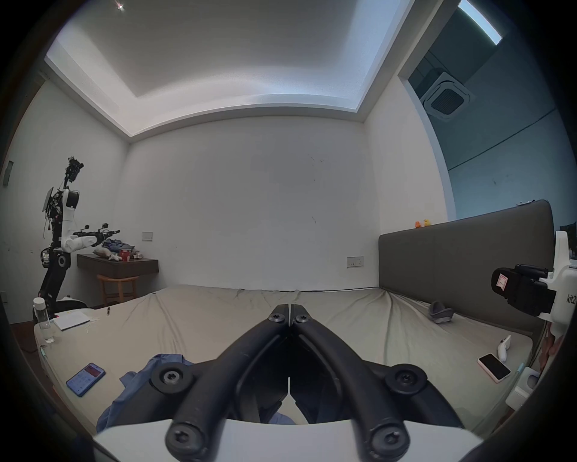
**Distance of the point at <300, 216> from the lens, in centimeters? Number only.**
154.9

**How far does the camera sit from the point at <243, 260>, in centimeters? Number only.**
148.7

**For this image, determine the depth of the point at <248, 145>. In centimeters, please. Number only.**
160.9

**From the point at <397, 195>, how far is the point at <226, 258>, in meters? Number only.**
1.610

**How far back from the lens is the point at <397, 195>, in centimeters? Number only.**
124.9

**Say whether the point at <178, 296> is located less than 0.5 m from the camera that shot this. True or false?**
False.

